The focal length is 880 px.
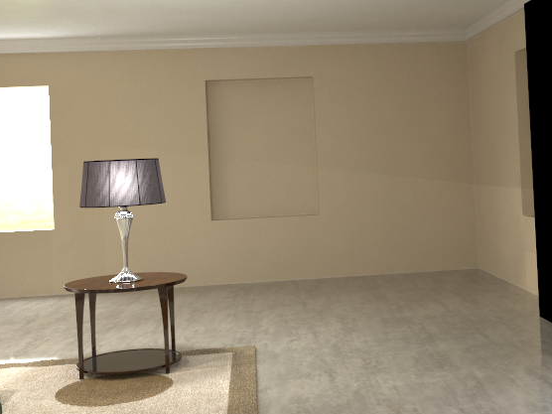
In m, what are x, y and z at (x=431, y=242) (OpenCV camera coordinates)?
(1.52, 0.35, 8.52)

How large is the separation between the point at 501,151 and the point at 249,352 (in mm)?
3323

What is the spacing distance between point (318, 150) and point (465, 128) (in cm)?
146

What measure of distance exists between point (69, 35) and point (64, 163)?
1.19 meters

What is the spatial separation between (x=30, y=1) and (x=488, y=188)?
426 centimetres

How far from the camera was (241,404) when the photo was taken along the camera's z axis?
4214mm

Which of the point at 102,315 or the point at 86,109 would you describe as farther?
the point at 86,109

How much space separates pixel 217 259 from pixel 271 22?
232 cm

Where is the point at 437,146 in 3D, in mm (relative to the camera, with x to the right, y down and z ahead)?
(1576, -589, 8483)

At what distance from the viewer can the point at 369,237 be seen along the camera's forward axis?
8.51 meters

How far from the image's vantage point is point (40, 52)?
8.29 m

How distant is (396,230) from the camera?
851cm

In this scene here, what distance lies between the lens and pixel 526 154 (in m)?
7.01

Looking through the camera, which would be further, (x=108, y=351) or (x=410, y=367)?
(x=108, y=351)

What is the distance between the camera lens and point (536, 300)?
259 inches

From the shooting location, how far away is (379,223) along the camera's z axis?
850cm

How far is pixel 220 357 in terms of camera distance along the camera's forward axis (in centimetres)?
524

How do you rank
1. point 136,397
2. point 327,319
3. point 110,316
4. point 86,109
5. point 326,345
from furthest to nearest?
point 86,109 > point 110,316 > point 327,319 > point 326,345 > point 136,397

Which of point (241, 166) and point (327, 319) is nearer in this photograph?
point (327, 319)

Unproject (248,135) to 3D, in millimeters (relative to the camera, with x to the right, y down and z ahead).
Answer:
(-262, -696, 8570)

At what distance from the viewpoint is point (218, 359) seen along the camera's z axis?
519 cm

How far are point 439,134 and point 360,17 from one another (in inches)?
62.2

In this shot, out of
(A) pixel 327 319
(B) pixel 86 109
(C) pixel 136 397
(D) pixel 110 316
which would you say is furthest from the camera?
(B) pixel 86 109
